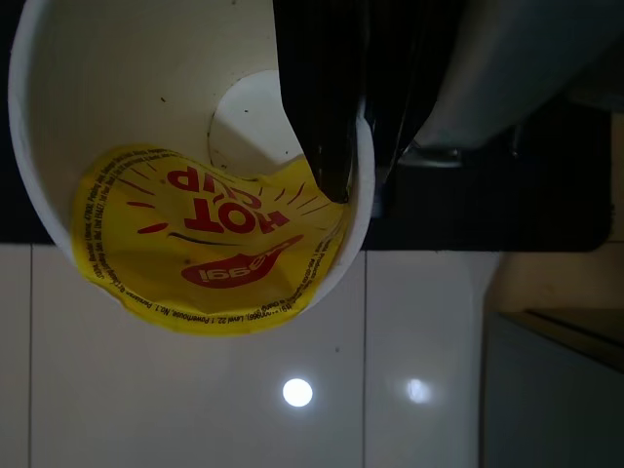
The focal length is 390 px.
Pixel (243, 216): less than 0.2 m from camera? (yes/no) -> yes
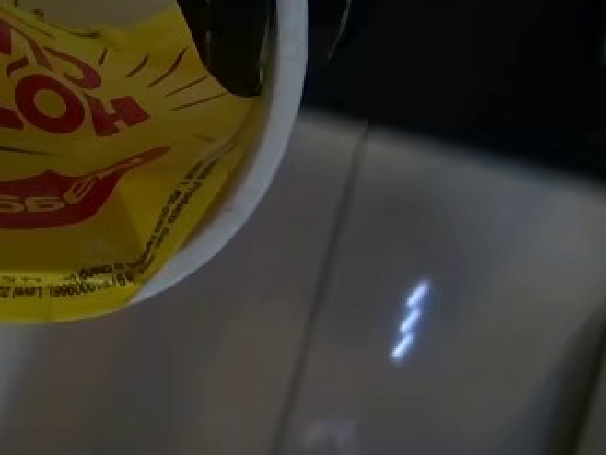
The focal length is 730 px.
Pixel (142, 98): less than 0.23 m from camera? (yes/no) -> yes
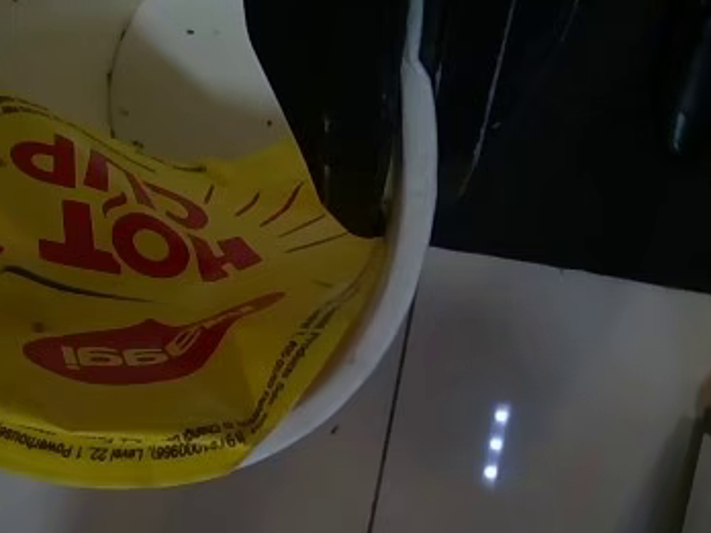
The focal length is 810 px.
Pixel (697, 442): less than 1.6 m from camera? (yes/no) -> yes
